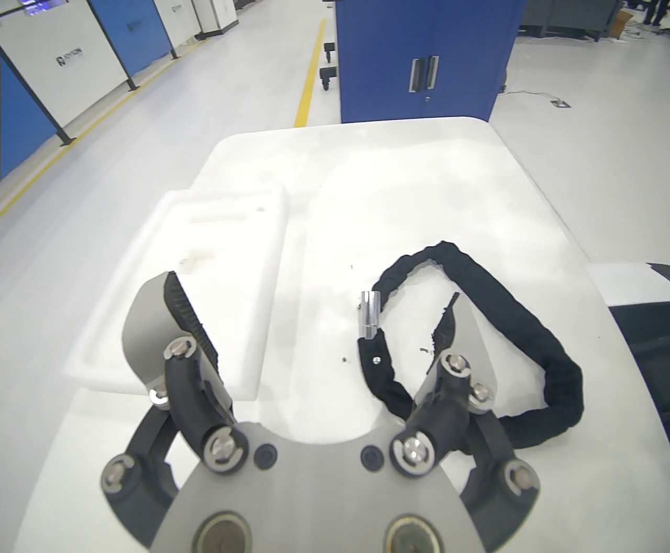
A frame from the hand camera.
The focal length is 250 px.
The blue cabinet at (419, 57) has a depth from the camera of 851mm.
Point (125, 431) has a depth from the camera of 237mm.
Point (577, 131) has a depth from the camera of 1564mm.
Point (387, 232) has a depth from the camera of 355mm.
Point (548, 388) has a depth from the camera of 211mm.
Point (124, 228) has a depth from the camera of 1443mm.
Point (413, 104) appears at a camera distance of 984mm.
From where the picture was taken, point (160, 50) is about 3548mm away.
